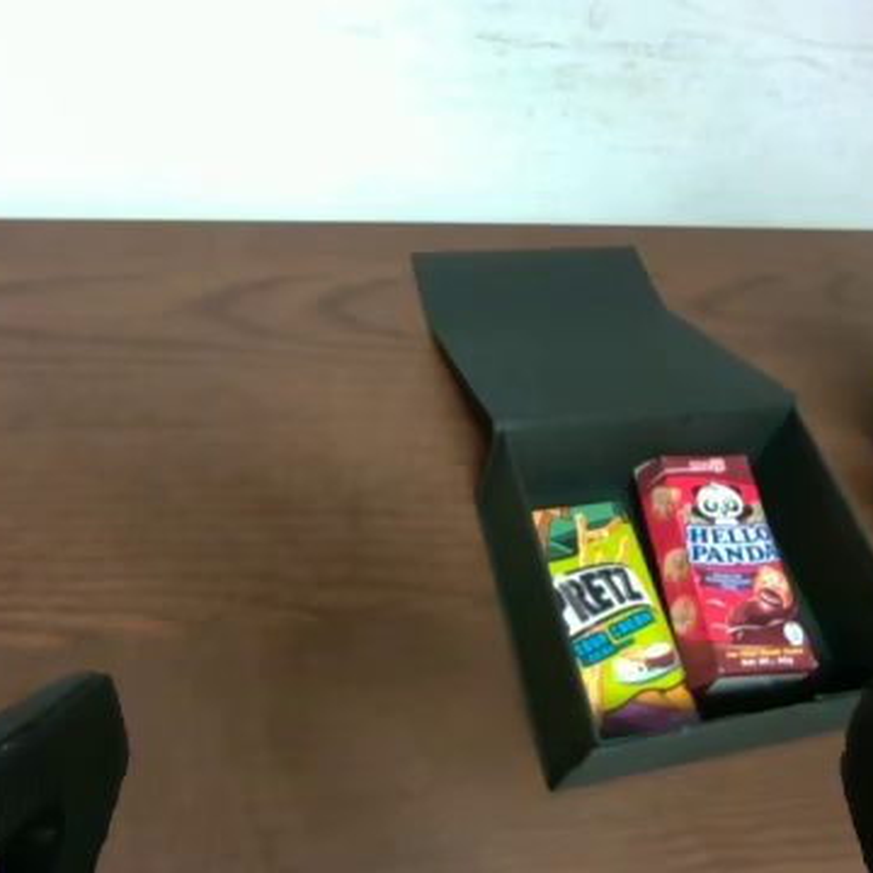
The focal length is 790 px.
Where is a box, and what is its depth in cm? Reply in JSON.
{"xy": [605, 389], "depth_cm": 49.6}
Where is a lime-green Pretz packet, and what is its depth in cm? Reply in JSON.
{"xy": [605, 592], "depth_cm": 44.8}
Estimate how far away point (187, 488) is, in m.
0.485
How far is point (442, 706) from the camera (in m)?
0.429
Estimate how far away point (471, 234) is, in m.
0.676
